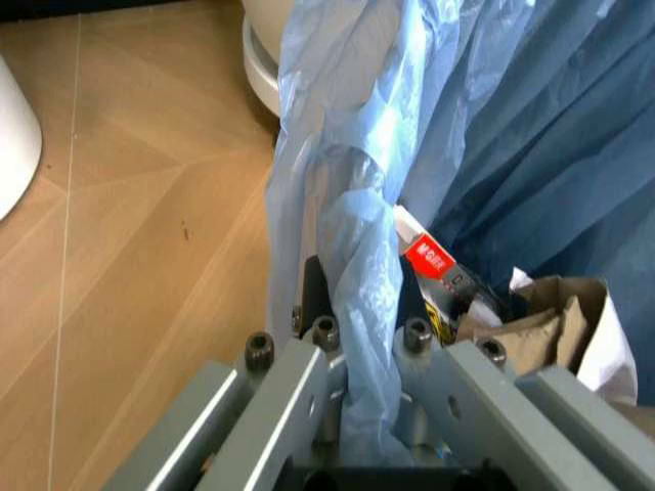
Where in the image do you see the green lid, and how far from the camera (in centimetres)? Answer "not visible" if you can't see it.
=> not visible
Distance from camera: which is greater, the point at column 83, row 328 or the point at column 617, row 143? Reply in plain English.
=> Comparing the point at column 617, row 143 and the point at column 83, row 328, the more distant object is the point at column 83, row 328.
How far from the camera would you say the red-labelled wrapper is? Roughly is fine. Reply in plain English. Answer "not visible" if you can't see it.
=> The distance between the camera and the red-labelled wrapper comes out to 19 centimeters.
